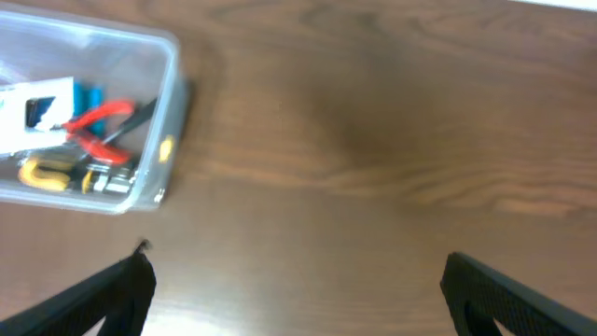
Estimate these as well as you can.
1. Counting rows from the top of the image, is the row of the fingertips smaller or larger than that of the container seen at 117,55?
larger
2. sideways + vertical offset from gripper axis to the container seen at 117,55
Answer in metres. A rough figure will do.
left: 0.21 m and up: 0.04 m
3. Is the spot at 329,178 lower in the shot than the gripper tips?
no
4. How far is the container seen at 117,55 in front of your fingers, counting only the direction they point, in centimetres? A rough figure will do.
30 cm
